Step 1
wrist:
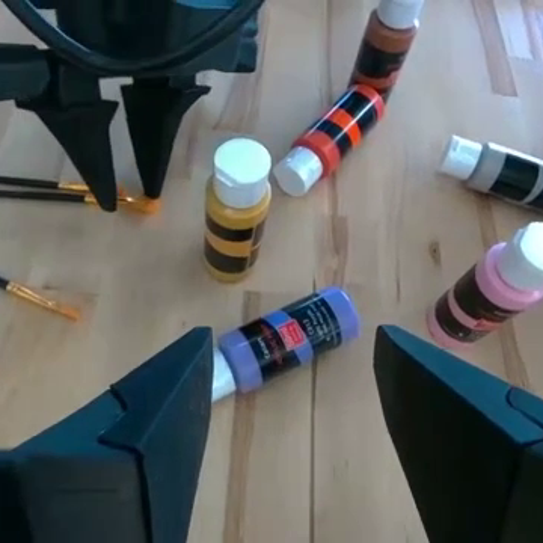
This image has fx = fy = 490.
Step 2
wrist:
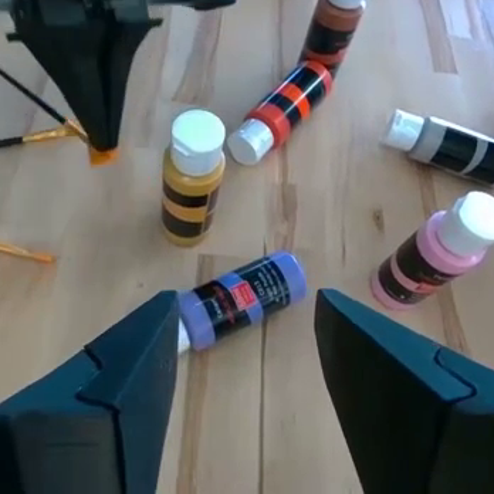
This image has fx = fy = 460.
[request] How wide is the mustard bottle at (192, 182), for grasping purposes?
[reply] 3.2 cm.
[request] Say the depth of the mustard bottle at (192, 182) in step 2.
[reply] 24.5 cm.
